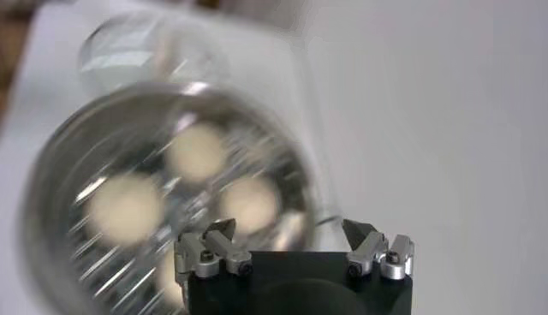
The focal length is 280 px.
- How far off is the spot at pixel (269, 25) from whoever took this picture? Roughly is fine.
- About 75 cm from the camera.
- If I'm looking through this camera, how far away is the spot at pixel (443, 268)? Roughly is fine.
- It's about 41 cm away.
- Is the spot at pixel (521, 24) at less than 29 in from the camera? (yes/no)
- yes
